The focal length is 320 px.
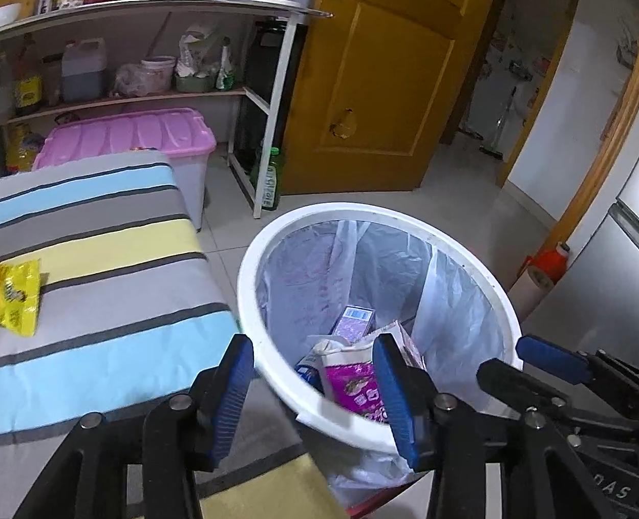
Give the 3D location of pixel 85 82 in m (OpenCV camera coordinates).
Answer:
(-0.756, -0.575, 0.684)

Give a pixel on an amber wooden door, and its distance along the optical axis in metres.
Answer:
(385, 55), 0.984 metres

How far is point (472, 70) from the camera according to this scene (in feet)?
7.242

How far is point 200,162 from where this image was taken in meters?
0.781

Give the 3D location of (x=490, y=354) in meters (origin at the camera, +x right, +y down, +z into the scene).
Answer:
(0.153, 0.085, 0.244)

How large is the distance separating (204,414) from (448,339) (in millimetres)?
289

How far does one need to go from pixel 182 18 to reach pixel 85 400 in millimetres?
1244

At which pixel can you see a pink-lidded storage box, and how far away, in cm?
(124, 139), 70.8 cm

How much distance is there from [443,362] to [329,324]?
0.454 ft

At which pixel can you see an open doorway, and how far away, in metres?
(524, 65), 2.432 metres

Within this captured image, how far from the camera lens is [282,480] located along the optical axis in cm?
12.7

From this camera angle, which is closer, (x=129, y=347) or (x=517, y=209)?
(x=129, y=347)

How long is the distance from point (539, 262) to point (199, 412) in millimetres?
1198

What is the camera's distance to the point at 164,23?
2.631 feet

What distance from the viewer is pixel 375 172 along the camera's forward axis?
54.79 inches

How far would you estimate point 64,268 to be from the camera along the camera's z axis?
17.7 centimetres

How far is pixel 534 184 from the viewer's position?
1.974 metres

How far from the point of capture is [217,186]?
1202 millimetres

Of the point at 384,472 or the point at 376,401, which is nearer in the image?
the point at 384,472

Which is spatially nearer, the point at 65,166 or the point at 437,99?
the point at 65,166
